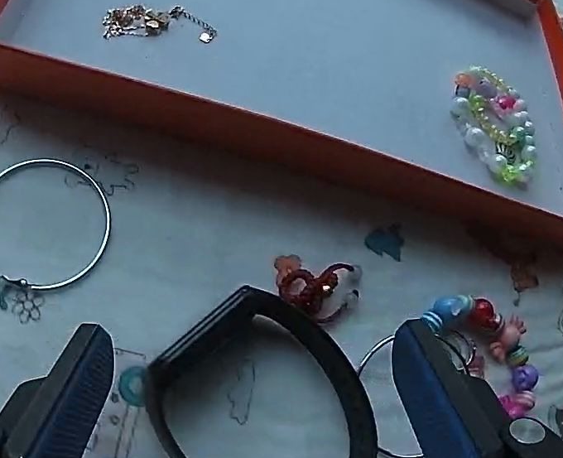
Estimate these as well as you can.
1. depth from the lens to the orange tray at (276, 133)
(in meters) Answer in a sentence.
In camera coordinates, the orange tray at (276, 133) has a depth of 0.182 m.
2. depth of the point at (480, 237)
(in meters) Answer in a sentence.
In camera coordinates, the point at (480, 237) has a depth of 0.231 m.
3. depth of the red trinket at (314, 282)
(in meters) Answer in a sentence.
In camera coordinates, the red trinket at (314, 282) has a depth of 0.176 m.
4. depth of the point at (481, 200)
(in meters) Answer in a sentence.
In camera coordinates, the point at (481, 200) has a depth of 0.206 m.
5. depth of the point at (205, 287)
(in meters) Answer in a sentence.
In camera coordinates, the point at (205, 287) has a depth of 0.178 m.
